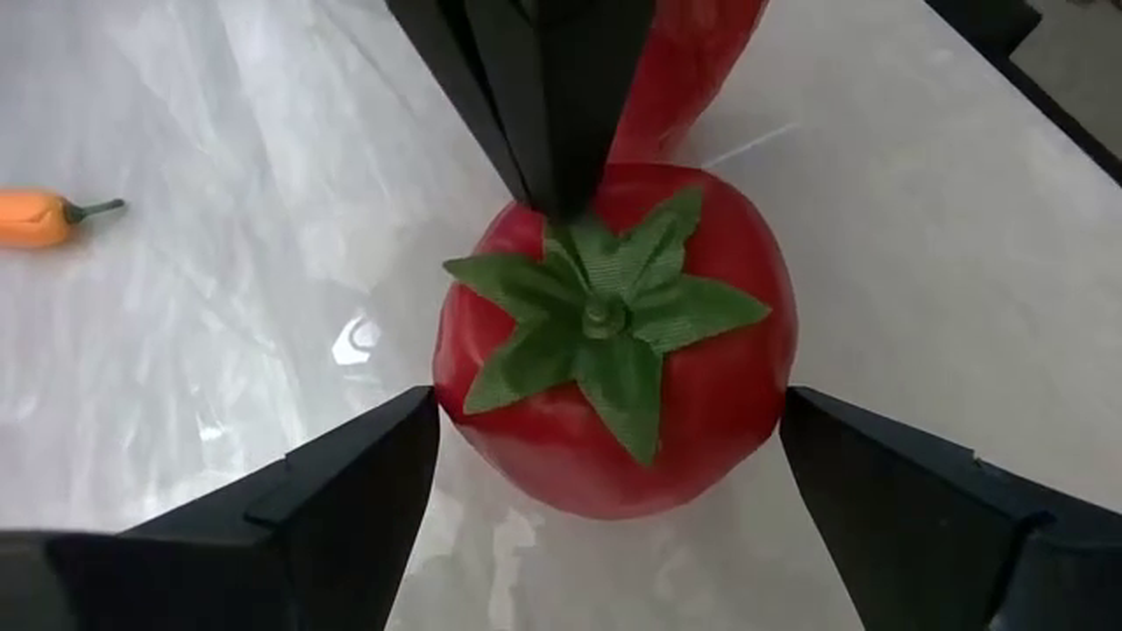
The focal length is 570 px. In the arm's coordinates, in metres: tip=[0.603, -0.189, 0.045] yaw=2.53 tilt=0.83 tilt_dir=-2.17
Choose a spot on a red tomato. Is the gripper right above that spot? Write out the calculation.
Red tomato: at (612, 333)
Where the gripper would land: (617, 420)
Gap right in the picture ≈ -0.002 m
Gap up in the picture ≈ 0.005 m
Picture right, in the arm's axes = (cos(yaw), sin(yaw)) = (cos(2.53), sin(2.53)) = (-0.819, 0.574)
Picture up, in the arm's axes = (-sin(yaw), cos(yaw)) = (-0.574, -0.819)
Move = gap right × picture right + gap up × picture up = -0.002 × (-0.819, 0.574) + 0.005 × (-0.574, -0.819) = (-0.001, -0.005) m
Goal = tip + move = (0.603, -0.189) + (-0.001, -0.005) = (0.602, -0.194) m
Distance to move = √((-0.001)² + (-0.005)²) = 0.005 m
Lined up (within 0.02 m)? 0.005 < 0.02, so yes
